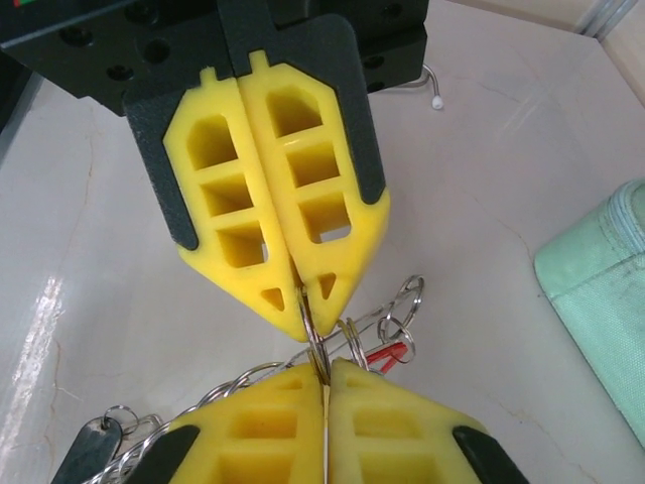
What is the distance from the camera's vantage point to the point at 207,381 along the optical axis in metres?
0.228

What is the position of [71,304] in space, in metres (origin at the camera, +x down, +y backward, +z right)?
(0.036, -0.231, -0.147)

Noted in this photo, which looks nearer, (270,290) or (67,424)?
(270,290)

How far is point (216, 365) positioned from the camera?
0.766 feet

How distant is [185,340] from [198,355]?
0.47 inches

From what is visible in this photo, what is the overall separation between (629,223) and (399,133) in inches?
7.89

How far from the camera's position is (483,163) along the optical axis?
1.288ft

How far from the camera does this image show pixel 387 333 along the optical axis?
0.889 ft

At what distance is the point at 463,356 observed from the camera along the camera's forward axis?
0.909 ft

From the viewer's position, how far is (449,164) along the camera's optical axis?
379 mm

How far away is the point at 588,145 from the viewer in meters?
0.461

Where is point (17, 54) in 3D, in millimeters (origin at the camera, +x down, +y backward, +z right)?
(-43, -90, -69)

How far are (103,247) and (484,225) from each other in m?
0.300

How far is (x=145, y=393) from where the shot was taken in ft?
0.711

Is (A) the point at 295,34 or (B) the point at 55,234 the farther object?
(B) the point at 55,234

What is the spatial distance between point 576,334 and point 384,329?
154 mm

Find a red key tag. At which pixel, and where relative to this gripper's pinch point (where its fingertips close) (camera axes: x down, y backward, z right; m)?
(388,352), offset (0.039, -0.168, 0.044)

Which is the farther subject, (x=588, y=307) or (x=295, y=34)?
(x=588, y=307)
